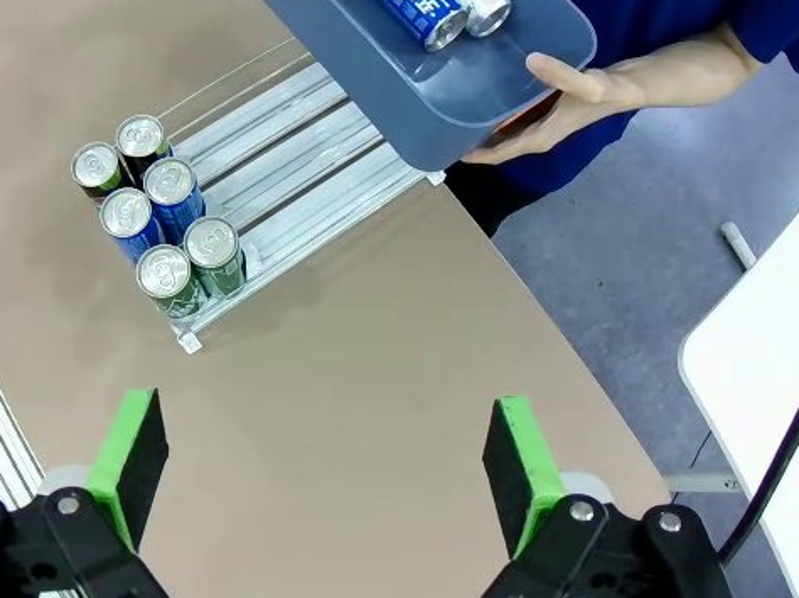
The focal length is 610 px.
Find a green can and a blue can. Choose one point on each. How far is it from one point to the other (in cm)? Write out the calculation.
Green can: at (213, 248), depth ≈ 56.6 cm
Blue can: at (172, 189), depth ≈ 58.3 cm
Difference in the image plane ≈ 7.2 cm
Depth difference = 58.3 − 56.6 = 1.7 cm
Total distance = √(difference in the image plane² + depth difference²) = √(7.2² + 1.7²) = 7.4 cm
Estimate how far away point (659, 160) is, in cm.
180.0
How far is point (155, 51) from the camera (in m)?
0.805
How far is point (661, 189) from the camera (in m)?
1.768
